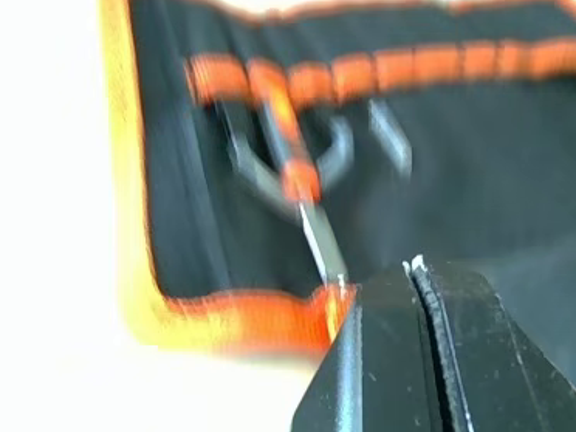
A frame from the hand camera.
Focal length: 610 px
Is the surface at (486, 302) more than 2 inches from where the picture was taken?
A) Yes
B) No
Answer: A) Yes
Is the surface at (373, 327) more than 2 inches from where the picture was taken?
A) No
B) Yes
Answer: B) Yes
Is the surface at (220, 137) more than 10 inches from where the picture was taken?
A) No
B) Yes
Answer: A) No
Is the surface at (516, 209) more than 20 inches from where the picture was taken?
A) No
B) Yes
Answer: A) No
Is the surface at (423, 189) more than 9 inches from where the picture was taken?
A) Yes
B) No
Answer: B) No
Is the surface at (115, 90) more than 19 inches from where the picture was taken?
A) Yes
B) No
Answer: B) No
